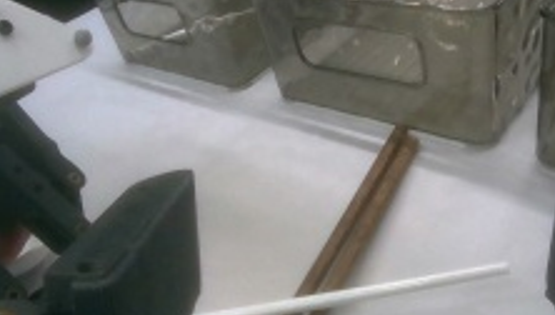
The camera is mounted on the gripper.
Point (283,68) appears at a camera distance of 34.4 centimetres.
Measured from the camera, point (451,123) is 27.4 centimetres away.
The camera sees point (486,153) at a depth of 27.0 centimetres.
A straight line from point (451,123) to point (38,41) would be 19.1 centimetres long.
The vector from point (216,291) to point (486,153) has a length of 14.9 centimetres.
From the viewpoint of this photo, point (458,273) is 21.3 centimetres away.
The distance from the camera to point (433,198) is 25.5 centimetres.
